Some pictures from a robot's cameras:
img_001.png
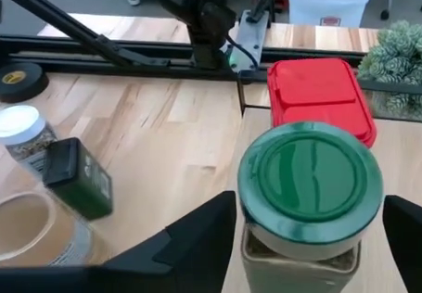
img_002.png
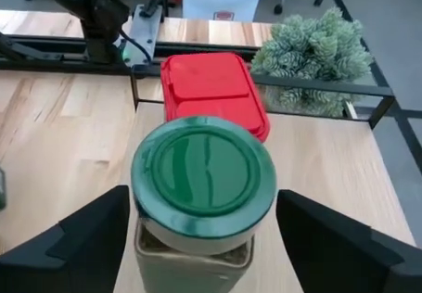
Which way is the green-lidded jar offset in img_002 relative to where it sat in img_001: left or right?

left

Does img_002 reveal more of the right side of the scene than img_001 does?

yes

